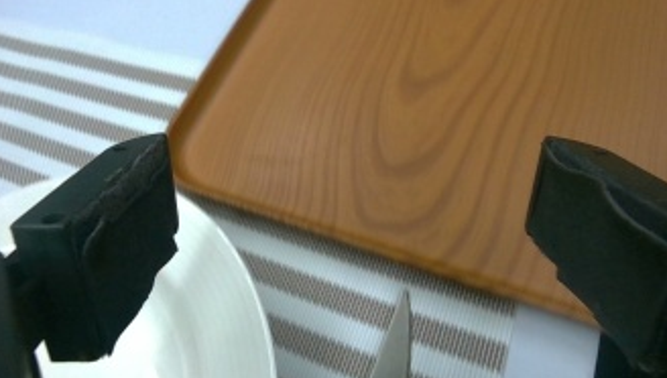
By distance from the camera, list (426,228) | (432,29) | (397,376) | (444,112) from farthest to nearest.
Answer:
1. (432,29)
2. (444,112)
3. (426,228)
4. (397,376)

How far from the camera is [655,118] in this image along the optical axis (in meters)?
0.21

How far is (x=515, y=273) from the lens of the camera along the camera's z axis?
189 millimetres

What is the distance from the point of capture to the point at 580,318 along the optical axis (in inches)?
6.80

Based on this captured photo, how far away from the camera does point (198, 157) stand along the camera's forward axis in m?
0.24

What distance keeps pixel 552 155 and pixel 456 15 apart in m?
0.20

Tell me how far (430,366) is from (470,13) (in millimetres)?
200

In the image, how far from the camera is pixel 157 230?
89 mm

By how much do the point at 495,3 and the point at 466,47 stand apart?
3.9cm

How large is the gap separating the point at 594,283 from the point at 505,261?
11.4 cm

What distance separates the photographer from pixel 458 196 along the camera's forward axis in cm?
21.0

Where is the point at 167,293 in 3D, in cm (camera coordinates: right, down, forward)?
(-7.1, 4.5, 18.9)

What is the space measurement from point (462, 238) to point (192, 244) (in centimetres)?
11.8

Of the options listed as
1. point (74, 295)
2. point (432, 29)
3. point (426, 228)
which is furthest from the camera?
point (432, 29)

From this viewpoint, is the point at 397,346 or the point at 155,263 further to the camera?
the point at 397,346

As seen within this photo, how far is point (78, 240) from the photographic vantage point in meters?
0.07

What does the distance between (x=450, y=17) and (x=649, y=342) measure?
23.1 cm

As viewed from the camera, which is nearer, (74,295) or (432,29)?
(74,295)

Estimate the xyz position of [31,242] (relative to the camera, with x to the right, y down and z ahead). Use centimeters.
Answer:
(-4.6, 0.8, 6.5)

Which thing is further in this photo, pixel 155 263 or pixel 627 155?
pixel 627 155

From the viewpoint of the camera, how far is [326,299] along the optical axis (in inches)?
7.81

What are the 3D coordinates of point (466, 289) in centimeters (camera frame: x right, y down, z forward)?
(5.6, 4.3, 19.1)

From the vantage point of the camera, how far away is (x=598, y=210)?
8.0 centimetres
